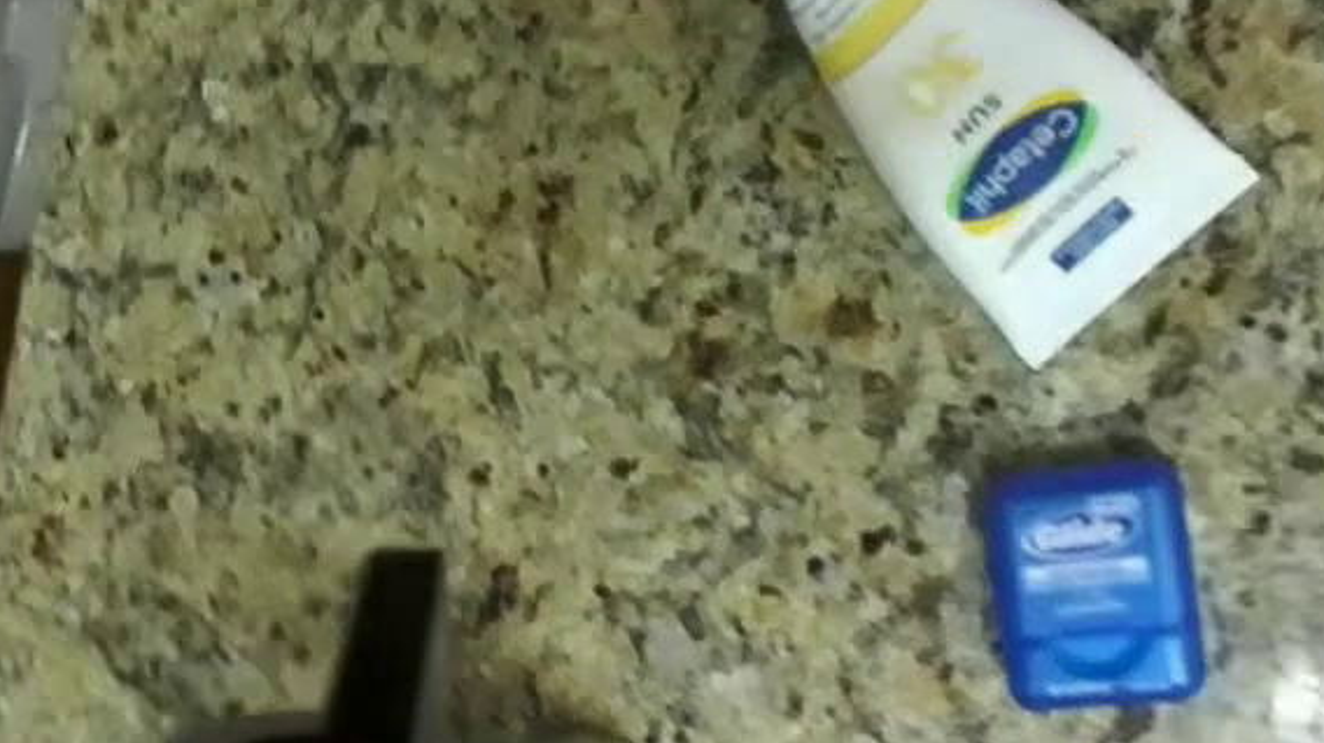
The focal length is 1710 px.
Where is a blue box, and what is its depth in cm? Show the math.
Position in the image: (1082, 518)
Edges: (1075, 466), (1108, 704)
Size in pixels = √((1108 − 1075)² + (704 − 466)²) = 240 px
Real size ≈ 5.0 cm
Depth = focal length × real size / size in pixels = 1710 × 5.0 / 240 = 35.6 cm
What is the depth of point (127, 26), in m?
0.455
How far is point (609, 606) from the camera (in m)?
0.416
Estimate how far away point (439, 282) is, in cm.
42.7
